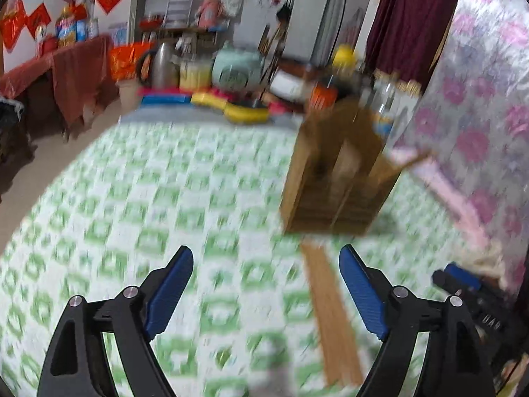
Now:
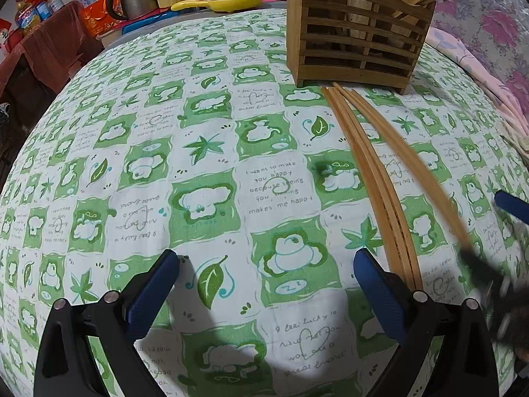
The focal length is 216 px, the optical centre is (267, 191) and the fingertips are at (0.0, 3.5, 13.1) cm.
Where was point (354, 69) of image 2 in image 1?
[327, 224]
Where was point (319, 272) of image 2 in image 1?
[281, 357]
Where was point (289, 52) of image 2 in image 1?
[283, 203]
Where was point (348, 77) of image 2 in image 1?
[322, 229]
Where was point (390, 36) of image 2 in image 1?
[359, 199]
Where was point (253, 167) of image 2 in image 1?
[250, 297]
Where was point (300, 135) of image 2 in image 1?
[280, 278]
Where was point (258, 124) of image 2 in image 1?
[254, 269]
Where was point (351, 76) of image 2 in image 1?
[324, 229]
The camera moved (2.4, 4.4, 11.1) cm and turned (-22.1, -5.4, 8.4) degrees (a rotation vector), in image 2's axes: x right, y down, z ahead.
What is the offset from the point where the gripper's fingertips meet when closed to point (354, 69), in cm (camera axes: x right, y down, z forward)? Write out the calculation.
Match in image 1: (327, 224)
Lens distortion: too large to triangulate
Depth by eye: about 18.0 cm
Right of the camera: about 8.8 cm
Down from the camera: about -12.4 cm
From the fingertips = (right, down, depth) - fingertips = (8.8, -12.4, 18.0) - (0.0, 3.5, 13.1) = (8.8, -15.9, 4.9) cm
Between the fingers? no
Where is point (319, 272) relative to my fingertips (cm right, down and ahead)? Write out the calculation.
Match in image 1: (281, 357)
Lens distortion: too large to triangulate
Depth by eye: about 10.8 cm
Right of the camera: about 2.8 cm
Down from the camera: about 4.4 cm
From the fingertips = (right, down, depth) - fingertips = (2.8, 4.4, 10.8) - (0.0, 3.5, 13.1) = (2.8, 0.9, -2.3) cm
Between the fingers? maybe
